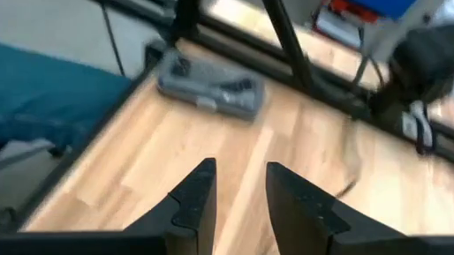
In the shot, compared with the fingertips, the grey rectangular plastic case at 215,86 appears higher.
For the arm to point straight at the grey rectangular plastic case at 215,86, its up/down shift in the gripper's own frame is 3.9 cm down.
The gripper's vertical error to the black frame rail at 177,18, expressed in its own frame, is 5.1 cm up.
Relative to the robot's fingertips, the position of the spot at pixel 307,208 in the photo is lower.
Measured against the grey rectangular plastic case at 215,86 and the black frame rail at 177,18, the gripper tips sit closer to the grey rectangular plastic case.
